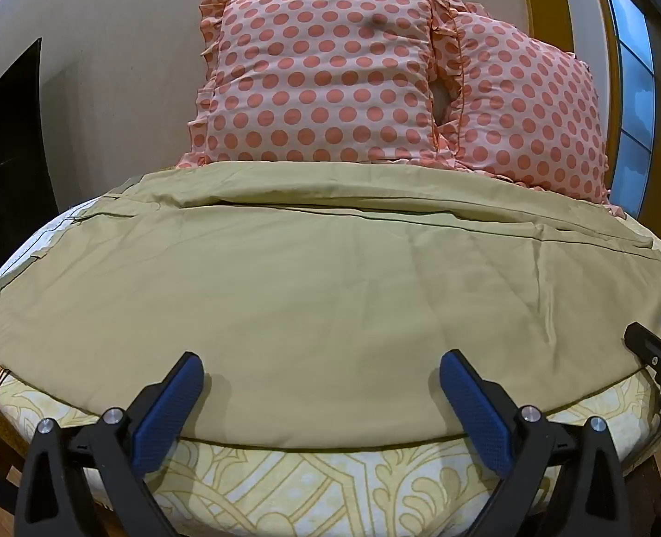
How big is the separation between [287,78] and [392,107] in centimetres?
18.0

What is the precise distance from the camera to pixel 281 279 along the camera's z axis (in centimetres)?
16.3

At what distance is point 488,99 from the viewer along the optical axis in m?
0.387

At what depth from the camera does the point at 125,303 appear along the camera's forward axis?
0.142 meters

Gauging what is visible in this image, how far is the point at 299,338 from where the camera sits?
126 millimetres

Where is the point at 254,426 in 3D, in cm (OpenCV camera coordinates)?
(-2.8, 5.8, 9.1)

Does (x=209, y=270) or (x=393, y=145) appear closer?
(x=209, y=270)

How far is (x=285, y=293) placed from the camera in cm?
15.3

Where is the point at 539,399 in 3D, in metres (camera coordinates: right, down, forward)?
(0.095, 0.057, 0.092)

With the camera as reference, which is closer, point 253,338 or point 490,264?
point 253,338

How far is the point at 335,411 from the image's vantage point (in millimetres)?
96

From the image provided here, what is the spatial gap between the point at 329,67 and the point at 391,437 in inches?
19.43

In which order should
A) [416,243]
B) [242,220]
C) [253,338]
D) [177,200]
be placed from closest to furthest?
[253,338] < [416,243] < [242,220] < [177,200]

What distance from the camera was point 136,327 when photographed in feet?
0.416

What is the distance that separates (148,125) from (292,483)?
2.500 feet

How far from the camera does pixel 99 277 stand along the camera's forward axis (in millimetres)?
165

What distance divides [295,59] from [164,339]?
472 mm

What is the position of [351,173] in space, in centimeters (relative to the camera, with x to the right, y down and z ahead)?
(2.2, -10.1, 29.0)

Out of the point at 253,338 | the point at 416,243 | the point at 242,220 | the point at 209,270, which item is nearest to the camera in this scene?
the point at 253,338

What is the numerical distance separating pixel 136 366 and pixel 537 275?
0.849 ft

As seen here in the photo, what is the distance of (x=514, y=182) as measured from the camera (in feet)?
1.359

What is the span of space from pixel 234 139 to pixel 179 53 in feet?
1.105

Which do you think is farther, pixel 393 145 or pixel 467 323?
pixel 393 145
